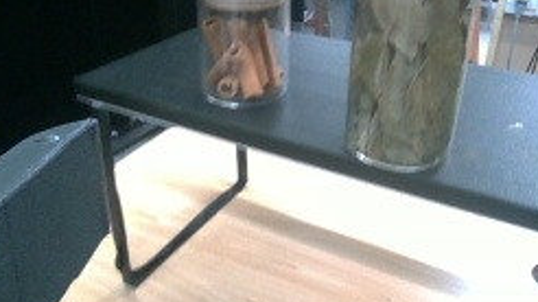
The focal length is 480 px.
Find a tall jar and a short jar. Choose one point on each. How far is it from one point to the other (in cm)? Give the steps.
Tall jar: at (414, 14), depth ≈ 22.9 cm
Short jar: at (243, 38), depth ≈ 31.1 cm
Difference in the image plane ≈ 9.1 cm
Depth difference = 31.1 - 22.9 = 8.2 cm
Straight-line distance = √(difference in the image plane² + depth difference²) = √(9.1² + 8.2²) = 12.2 cm
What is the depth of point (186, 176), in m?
0.611
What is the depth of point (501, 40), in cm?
147.5
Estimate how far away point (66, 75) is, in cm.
129.8
